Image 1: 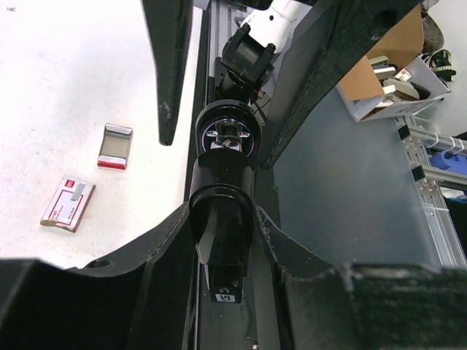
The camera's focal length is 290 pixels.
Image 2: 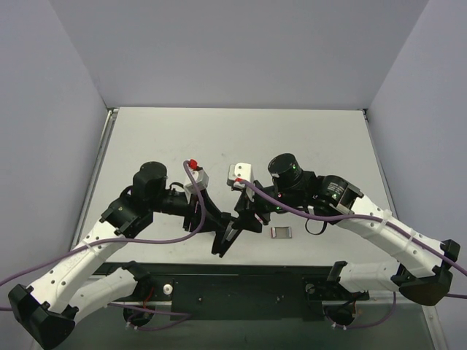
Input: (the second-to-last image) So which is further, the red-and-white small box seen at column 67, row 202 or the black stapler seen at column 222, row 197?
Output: the red-and-white small box
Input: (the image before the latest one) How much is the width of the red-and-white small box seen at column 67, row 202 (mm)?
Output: 42 mm
